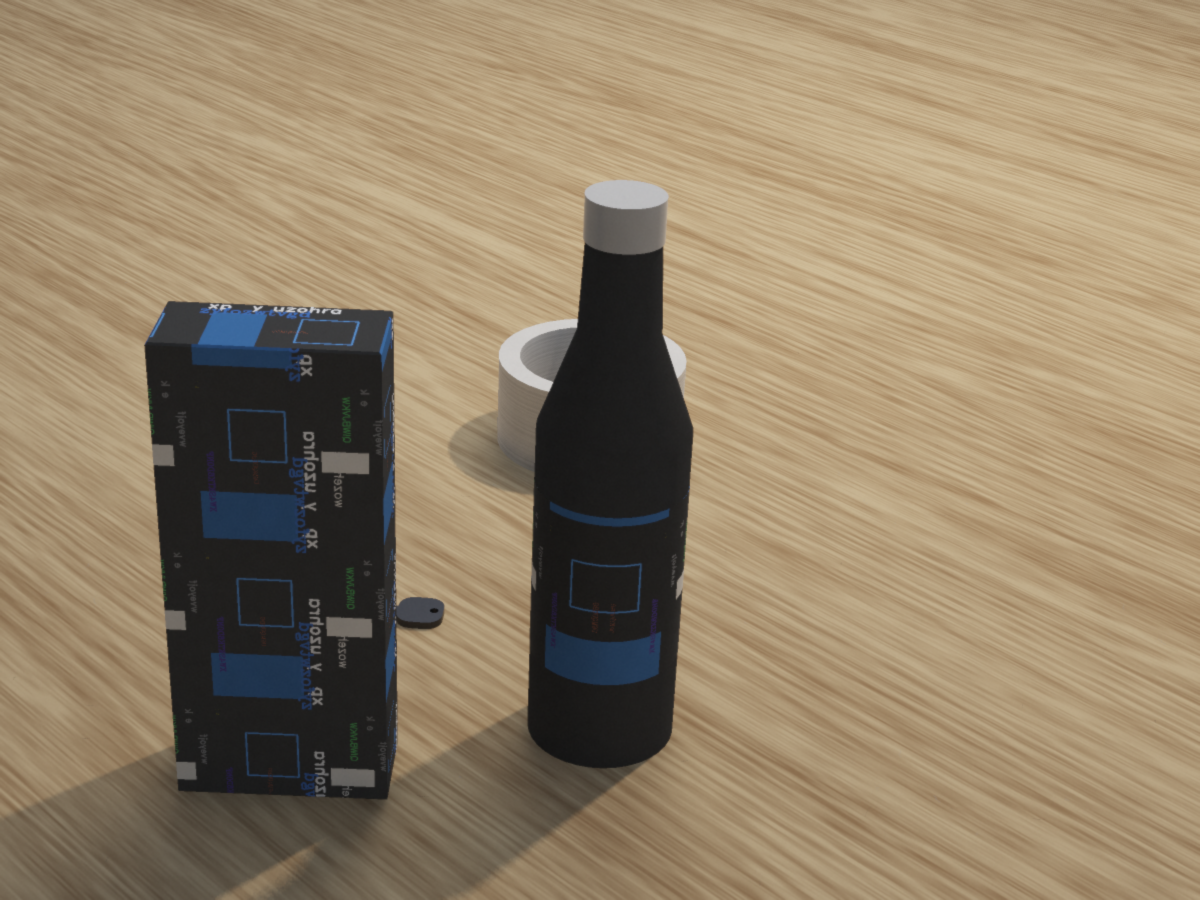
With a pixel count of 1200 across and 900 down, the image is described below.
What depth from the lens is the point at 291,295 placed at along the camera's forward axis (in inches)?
45.96

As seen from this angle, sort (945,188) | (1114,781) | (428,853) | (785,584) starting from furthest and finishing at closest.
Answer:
1. (945,188)
2. (785,584)
3. (1114,781)
4. (428,853)

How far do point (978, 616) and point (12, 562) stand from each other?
44.6 centimetres

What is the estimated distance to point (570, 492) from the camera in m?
0.707

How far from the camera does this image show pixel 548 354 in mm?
1024

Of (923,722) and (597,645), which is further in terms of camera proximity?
(923,722)

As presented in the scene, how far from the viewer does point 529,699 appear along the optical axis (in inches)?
30.44

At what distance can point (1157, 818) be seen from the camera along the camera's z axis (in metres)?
0.747

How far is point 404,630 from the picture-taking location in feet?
2.765

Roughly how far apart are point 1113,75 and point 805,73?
0.906 feet

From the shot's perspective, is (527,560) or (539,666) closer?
(539,666)

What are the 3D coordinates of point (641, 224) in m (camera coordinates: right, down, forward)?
(0.015, -0.079, 0.670)

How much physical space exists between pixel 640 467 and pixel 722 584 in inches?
7.96

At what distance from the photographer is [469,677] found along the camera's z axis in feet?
2.667

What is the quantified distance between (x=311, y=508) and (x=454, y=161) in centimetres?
75.9

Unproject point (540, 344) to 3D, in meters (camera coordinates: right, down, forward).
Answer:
(-0.032, -0.056, 1.017)

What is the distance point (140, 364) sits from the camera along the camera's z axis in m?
1.072
